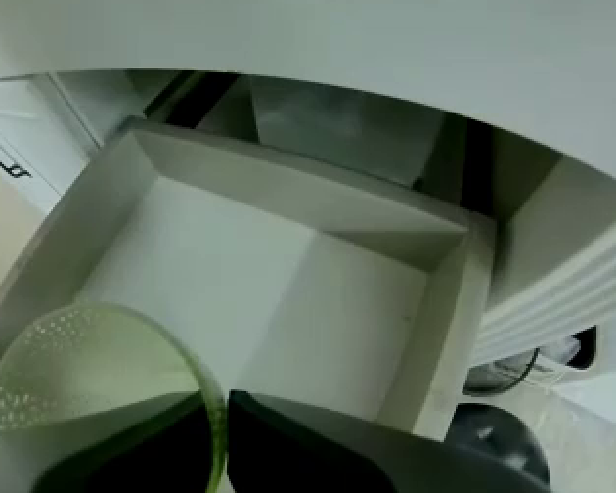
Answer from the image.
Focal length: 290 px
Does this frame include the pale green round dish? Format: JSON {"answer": true}
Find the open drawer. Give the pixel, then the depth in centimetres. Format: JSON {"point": [286, 284], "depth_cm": 19.0}
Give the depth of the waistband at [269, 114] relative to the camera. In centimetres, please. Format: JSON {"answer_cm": null}
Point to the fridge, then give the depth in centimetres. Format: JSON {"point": null, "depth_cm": null}
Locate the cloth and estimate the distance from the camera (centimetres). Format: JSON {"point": null, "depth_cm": null}
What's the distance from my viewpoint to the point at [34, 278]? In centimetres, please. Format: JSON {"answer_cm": 15.2}
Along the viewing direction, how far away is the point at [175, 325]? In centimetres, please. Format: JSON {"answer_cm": 18.1}
